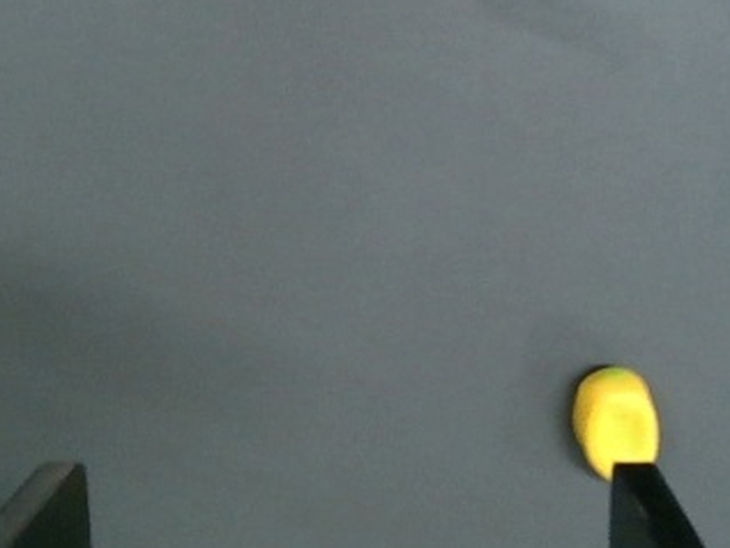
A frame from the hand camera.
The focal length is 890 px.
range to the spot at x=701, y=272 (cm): 65
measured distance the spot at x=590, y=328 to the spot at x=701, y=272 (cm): 9
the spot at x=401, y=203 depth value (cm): 63
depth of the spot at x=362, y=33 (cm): 60
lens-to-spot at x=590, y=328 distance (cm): 65
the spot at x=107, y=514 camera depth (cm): 68
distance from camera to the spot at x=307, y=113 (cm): 61
